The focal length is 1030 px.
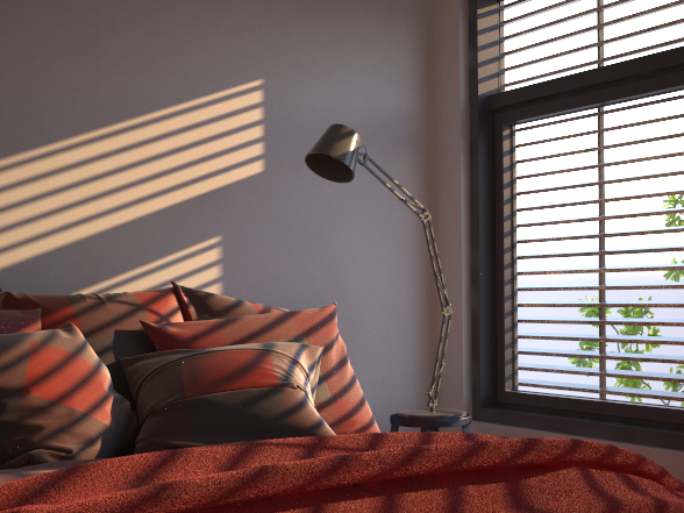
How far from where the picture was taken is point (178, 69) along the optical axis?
13.4ft

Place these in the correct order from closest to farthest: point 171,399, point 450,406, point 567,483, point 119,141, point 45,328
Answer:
point 567,483
point 171,399
point 45,328
point 119,141
point 450,406

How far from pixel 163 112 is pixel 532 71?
157 cm

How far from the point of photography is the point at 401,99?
465 centimetres

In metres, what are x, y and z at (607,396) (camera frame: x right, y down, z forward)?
(1.06, 0.56, 4.04)

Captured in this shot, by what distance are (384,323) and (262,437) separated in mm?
1656

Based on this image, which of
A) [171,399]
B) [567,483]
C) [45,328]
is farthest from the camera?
[45,328]

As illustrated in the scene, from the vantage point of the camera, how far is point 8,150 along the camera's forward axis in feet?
12.2

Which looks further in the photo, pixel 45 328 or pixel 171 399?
pixel 45 328

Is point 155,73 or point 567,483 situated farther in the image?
point 155,73

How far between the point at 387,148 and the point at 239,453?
249 cm

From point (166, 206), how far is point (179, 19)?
73cm

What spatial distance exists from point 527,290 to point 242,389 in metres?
1.81

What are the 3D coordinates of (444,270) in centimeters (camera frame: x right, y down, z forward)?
(47, 6, 466)

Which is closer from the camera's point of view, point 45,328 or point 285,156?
point 45,328

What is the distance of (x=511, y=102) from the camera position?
14.7 ft

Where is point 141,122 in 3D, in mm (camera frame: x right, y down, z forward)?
(-759, -504, 4000)

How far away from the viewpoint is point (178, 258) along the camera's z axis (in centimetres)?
405

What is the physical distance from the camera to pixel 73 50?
387cm

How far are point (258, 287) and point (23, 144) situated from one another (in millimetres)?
1058

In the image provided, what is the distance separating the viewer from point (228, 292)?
4161 mm

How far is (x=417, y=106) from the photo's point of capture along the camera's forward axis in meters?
4.70

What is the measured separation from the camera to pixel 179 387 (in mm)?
3069
